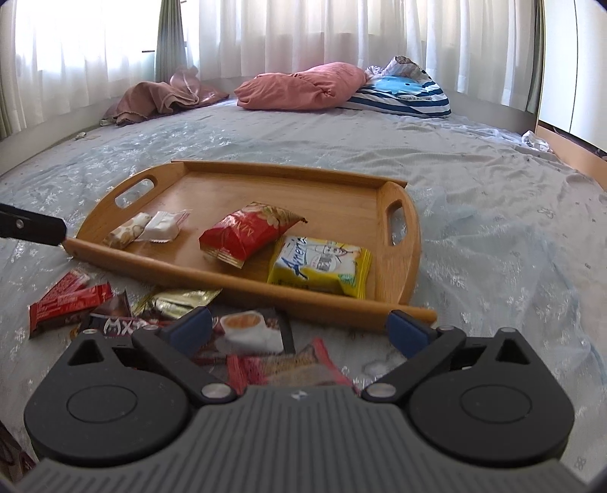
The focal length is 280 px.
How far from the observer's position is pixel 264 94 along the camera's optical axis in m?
1.010

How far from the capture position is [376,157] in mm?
510

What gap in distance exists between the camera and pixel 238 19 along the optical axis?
1.305 meters

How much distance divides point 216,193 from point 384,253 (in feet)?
0.751

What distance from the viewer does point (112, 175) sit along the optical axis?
0.445 metres

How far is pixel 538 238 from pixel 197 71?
1.875 meters

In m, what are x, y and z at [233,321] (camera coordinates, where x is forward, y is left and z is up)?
(0.167, 0.041, -0.048)

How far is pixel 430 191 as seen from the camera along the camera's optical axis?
1.252 ft

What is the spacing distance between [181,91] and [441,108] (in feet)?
4.082

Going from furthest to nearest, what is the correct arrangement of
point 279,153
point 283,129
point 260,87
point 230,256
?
point 260,87 > point 283,129 > point 279,153 > point 230,256

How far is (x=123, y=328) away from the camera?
0.151 meters

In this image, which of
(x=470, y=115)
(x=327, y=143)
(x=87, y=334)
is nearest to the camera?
(x=87, y=334)

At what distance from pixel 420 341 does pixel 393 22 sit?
5.583 ft

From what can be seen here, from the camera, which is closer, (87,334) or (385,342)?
(87,334)

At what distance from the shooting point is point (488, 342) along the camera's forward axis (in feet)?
0.235

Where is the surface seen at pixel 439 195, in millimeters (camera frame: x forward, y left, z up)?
(367, -199, 67)

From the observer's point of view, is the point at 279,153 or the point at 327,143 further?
the point at 327,143

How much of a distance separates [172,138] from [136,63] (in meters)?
1.192

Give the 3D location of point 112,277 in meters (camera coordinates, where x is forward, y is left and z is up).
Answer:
(0.225, 0.179, -0.033)

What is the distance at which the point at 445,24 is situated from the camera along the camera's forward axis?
1051 millimetres

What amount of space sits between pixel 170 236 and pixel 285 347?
166mm

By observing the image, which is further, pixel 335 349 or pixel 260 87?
pixel 260 87

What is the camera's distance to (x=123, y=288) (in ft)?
0.706
